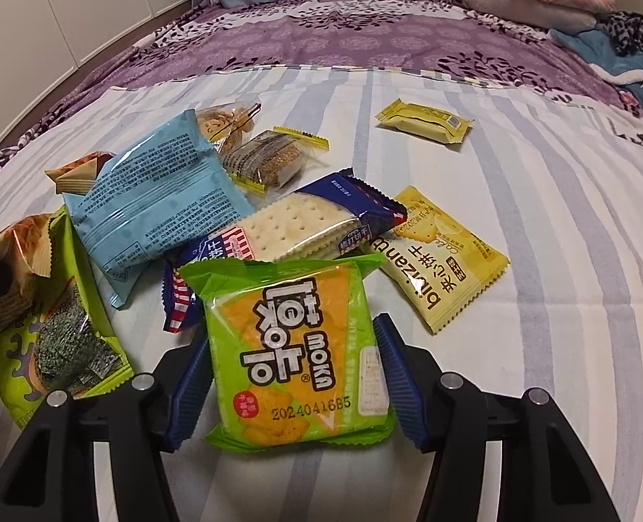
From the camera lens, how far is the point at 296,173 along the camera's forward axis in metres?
0.210

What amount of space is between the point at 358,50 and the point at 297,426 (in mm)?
677

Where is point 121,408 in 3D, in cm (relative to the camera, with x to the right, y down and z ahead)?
(-4.9, 3.9, 6.1)

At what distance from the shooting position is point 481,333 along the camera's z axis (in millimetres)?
131

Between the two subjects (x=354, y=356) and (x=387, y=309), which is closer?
(x=354, y=356)

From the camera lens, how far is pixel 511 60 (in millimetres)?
528

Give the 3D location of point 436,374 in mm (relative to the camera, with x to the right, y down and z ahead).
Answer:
(35, 34, 85)

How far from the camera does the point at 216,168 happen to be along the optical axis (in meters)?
0.176

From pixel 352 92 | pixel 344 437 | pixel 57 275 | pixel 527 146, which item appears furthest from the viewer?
pixel 352 92

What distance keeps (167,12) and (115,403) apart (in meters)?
1.426

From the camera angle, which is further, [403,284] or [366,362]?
[403,284]

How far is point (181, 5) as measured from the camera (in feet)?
2.969

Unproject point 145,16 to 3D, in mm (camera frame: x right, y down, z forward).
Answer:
(-646, -914, 761)

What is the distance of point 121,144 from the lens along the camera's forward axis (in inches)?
11.69

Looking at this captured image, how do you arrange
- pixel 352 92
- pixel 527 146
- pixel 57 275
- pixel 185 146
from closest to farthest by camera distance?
pixel 57 275, pixel 185 146, pixel 527 146, pixel 352 92

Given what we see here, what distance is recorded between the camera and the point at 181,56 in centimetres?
66.3

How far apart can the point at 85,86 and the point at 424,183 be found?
99.2cm

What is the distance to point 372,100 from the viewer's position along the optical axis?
0.945 ft

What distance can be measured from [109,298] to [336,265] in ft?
0.479

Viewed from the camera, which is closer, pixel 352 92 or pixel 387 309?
pixel 387 309

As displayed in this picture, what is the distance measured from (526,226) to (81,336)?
0.819 ft

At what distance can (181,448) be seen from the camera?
111mm

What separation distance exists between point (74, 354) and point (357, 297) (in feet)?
0.425
